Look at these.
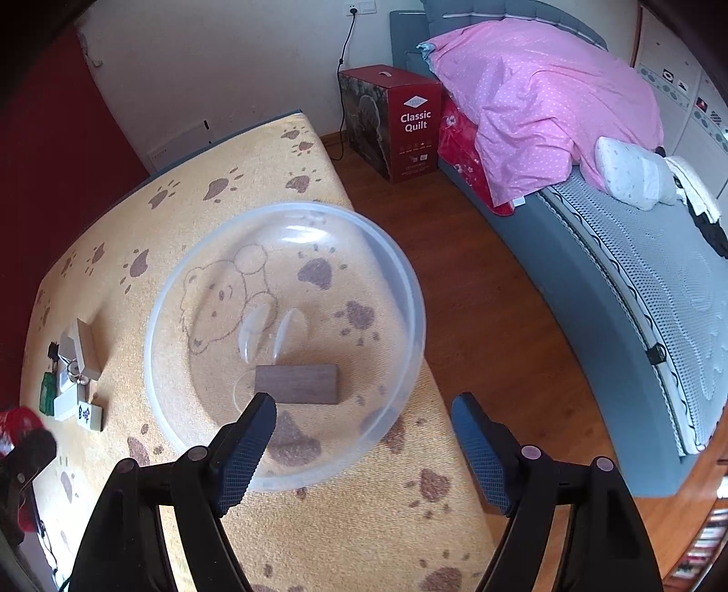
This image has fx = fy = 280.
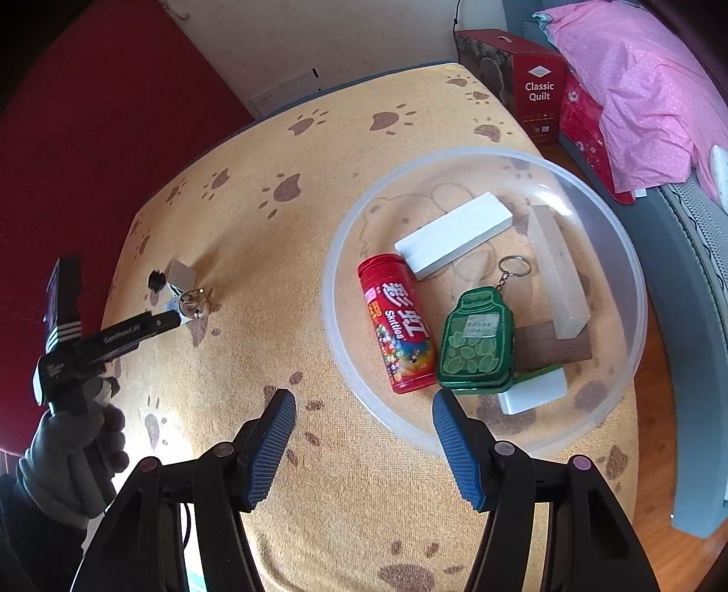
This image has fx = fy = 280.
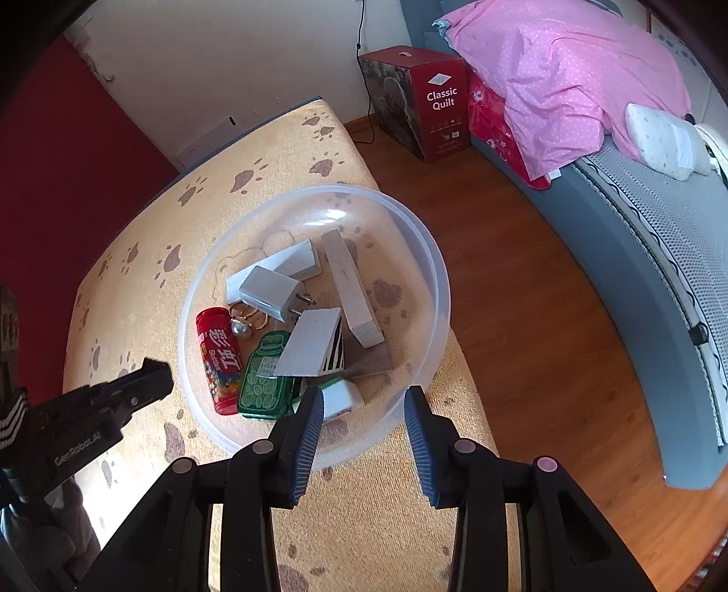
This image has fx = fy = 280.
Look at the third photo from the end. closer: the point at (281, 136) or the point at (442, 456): The point at (442, 456)
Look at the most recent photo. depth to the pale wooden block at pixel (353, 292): 173 mm
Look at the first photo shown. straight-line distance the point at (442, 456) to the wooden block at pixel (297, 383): 111 mm
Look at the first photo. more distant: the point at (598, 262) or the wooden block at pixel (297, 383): The point at (598, 262)
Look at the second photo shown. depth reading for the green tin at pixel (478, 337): 147 mm
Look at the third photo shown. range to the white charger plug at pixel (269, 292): 196 mm
